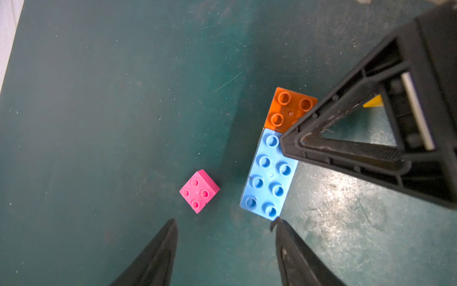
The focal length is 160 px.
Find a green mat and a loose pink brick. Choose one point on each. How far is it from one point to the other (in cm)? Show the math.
Green mat: at (99, 99), depth ~ 23.2 cm
Loose pink brick: at (199, 191), depth ~ 17.5 cm
Gap in the image plane ~ 18.9 cm
Depth gap = 23.2 - 17.5 = 5.7 cm
Distance = sqrt(gap in the image plane**2 + depth gap**2) = sqrt(18.9**2 + 5.7**2) = 19.7 cm
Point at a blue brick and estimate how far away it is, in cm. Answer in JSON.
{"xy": [269, 180], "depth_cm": 12.5}
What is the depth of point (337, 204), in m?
0.163
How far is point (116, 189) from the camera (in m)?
0.220
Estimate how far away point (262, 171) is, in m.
0.125
